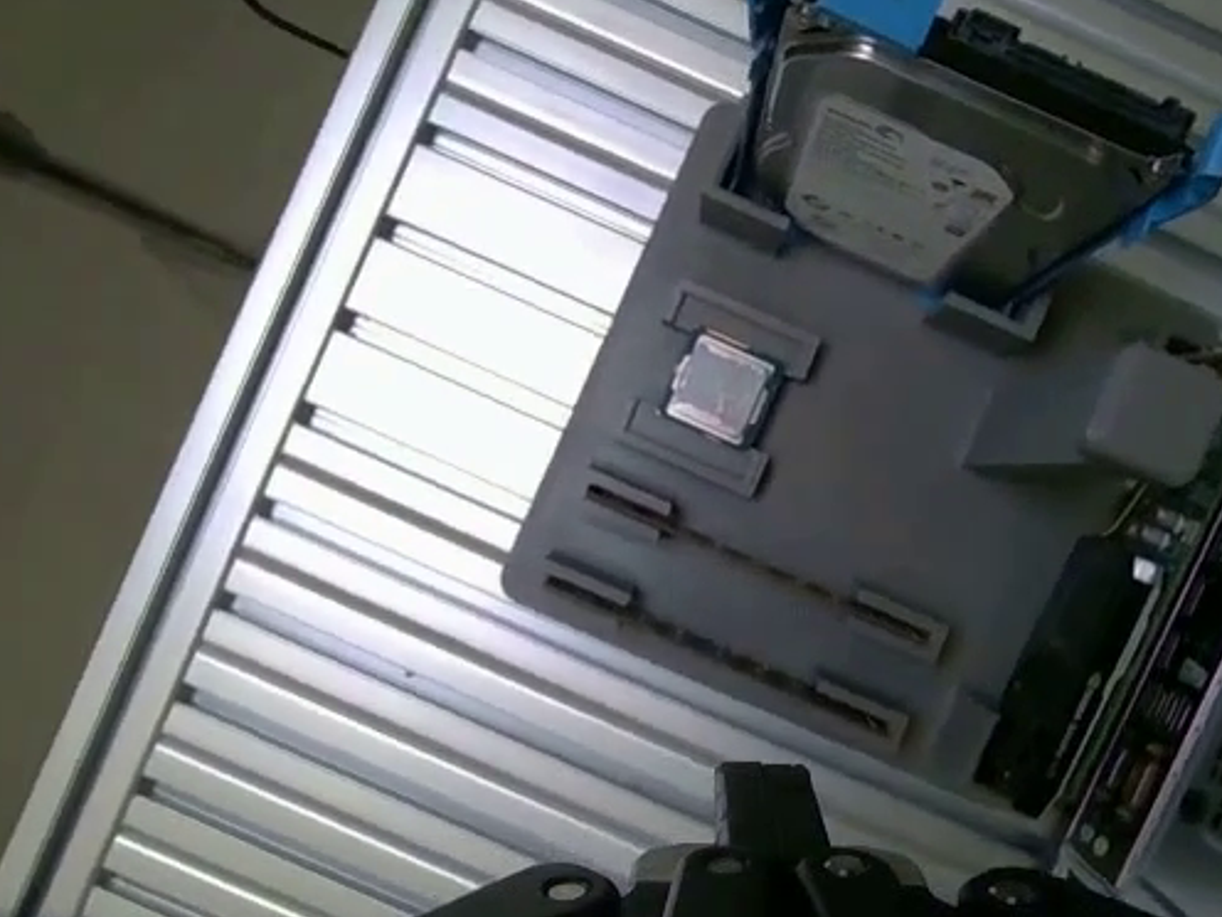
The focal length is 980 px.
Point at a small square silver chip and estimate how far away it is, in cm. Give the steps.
Location: (723, 385)
Edge pixels: (676, 368), (765, 409)
Size in the image = √((765 − 676)² + (409 − 368)²) = 98 px
True size ≈ 3.6 cm
Depth = focal length × true size / size in the image = 980 × 3.6 / 98 = 36.0 cm
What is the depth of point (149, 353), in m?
1.17
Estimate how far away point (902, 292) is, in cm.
36.8
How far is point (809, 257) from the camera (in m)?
0.37
